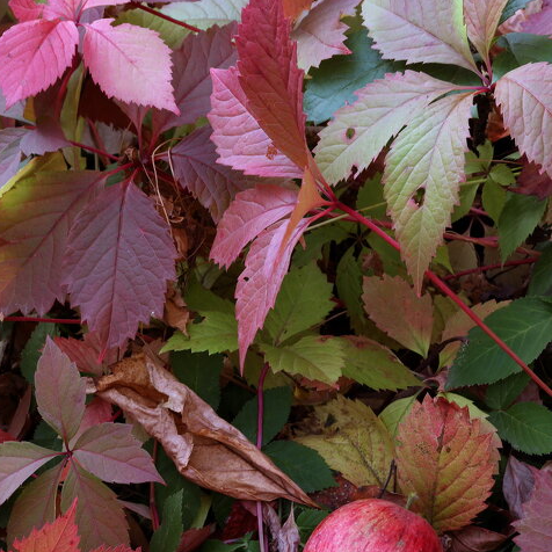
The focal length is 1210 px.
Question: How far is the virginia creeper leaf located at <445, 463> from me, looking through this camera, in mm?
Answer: Estimated at 530 millimetres.

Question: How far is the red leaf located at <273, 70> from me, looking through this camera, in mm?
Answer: Estimated at 452 millimetres.

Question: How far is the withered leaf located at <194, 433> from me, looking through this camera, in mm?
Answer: Estimated at 561 millimetres.

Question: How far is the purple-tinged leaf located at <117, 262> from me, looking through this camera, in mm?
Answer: Estimated at 530 millimetres.

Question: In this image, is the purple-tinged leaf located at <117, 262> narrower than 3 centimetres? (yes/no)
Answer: no

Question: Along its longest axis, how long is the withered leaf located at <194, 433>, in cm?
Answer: I'd say 11.2 centimetres.

